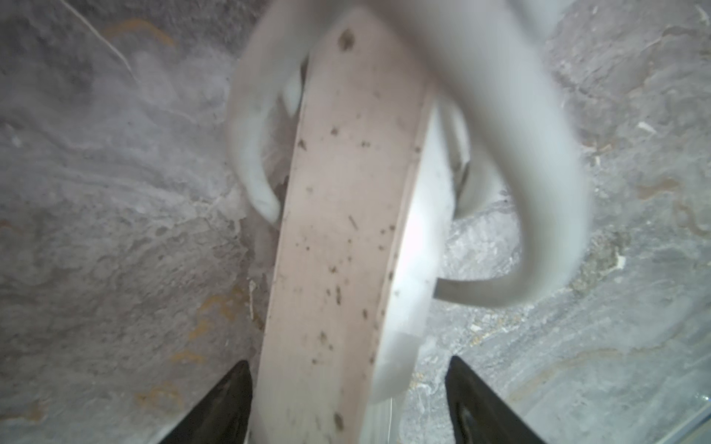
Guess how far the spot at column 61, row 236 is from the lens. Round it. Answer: 8 cm
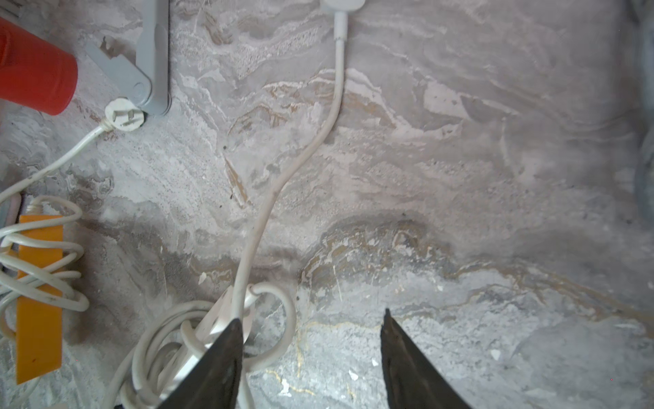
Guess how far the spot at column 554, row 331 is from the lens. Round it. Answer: 14 cm
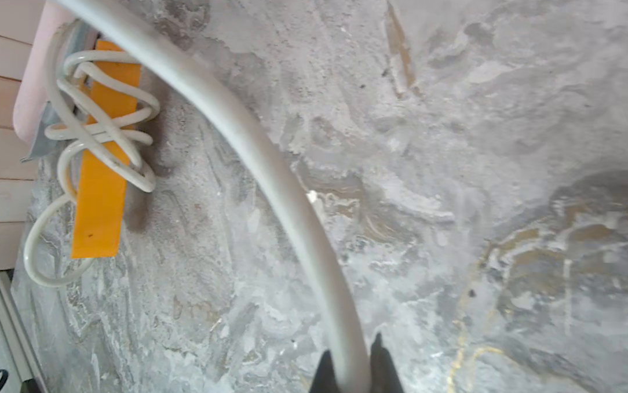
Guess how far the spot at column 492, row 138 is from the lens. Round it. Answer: 16 cm
